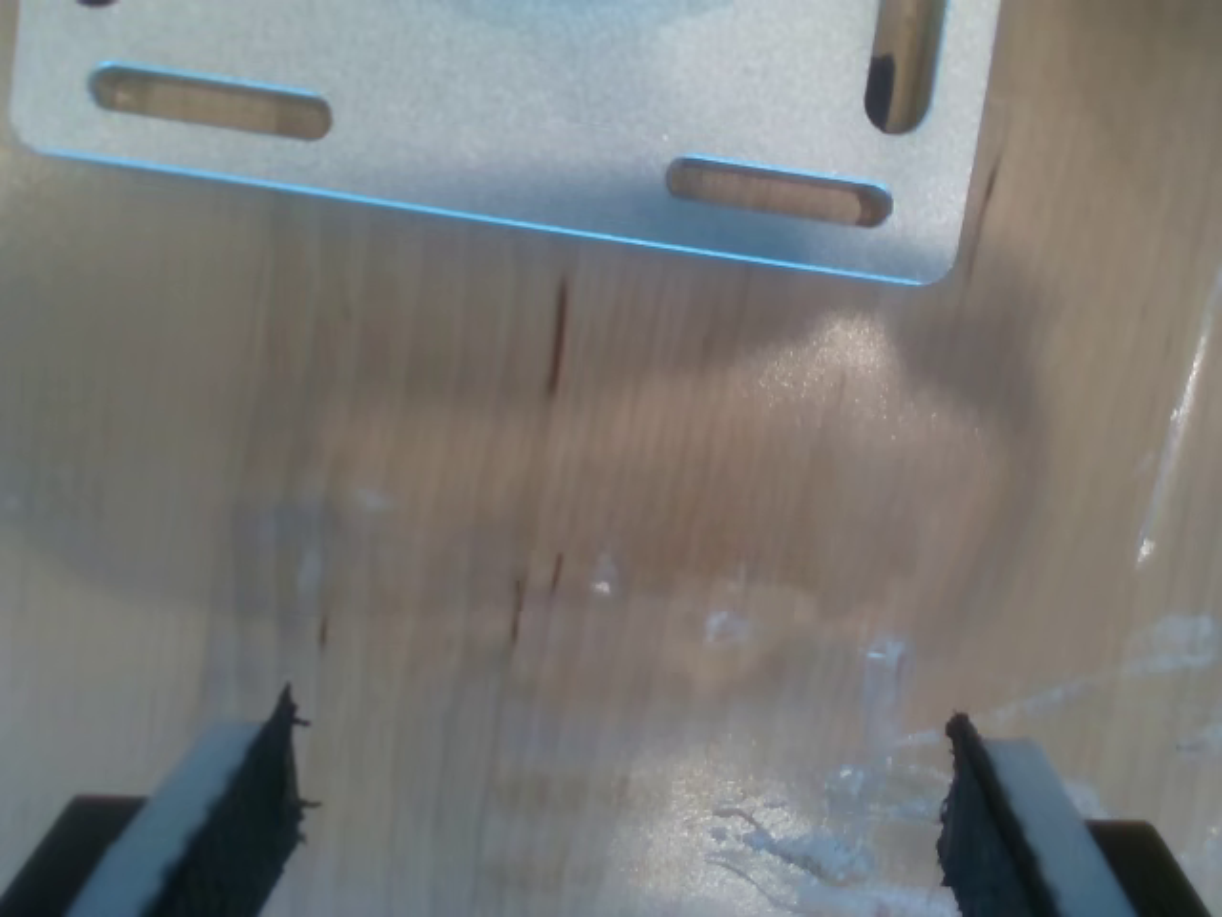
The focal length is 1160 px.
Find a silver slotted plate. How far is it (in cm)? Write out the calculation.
Position in the image: (531, 113)
Endpoints: (27, 141), (974, 141)
Apparent span = 974 - 27 = 947 px
Physical span ~ 12.7 cm
Depth = focal length * physical span / apparent span = 1160 * 12.7 / 947 = 15.6 cm
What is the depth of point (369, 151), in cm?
15.8
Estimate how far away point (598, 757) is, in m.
0.175
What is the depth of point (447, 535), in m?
0.169
